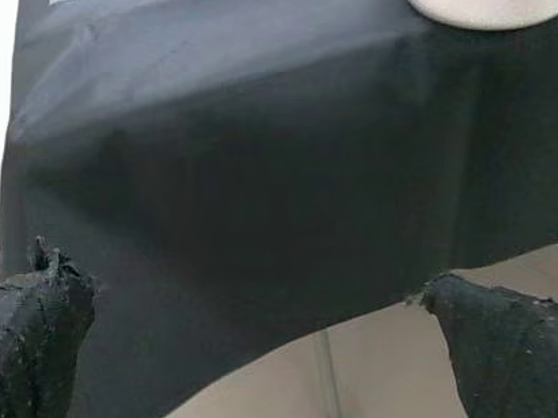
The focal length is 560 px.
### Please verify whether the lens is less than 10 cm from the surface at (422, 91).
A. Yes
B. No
B.

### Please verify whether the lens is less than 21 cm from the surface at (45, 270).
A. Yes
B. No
A.

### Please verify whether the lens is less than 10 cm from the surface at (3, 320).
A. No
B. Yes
B.

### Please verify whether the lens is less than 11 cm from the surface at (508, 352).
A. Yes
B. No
A.

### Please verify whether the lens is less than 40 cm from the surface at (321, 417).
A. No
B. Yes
A.

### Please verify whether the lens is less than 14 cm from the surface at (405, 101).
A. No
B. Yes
A.

